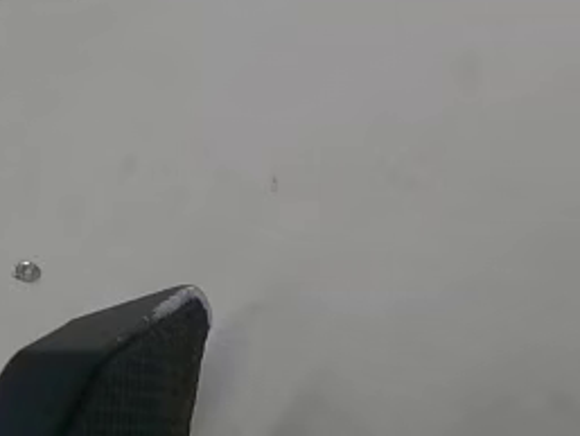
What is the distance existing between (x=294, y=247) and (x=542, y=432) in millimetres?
45

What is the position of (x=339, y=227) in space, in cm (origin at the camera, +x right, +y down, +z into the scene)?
(0.8, 0.2, 13.2)

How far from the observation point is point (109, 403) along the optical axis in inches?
3.00

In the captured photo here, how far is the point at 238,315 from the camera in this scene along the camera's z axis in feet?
0.411

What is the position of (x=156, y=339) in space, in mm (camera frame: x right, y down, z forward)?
(-13, 12, 90)

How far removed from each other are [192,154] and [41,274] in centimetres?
2.9

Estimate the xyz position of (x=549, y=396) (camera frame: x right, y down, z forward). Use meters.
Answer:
(0.033, 0.023, 0.110)

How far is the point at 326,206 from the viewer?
13.5 cm

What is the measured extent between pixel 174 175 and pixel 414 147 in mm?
38

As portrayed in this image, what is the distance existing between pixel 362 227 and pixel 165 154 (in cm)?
3.6

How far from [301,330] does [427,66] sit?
0.181 feet

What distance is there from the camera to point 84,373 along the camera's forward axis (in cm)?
7.4

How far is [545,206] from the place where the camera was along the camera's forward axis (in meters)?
0.129

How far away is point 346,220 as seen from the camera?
13.3cm

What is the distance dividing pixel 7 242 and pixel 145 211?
0.020 meters

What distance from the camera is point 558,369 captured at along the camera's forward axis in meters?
0.112

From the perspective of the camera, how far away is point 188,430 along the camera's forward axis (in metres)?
0.101

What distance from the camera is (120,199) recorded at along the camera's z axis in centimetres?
14.2
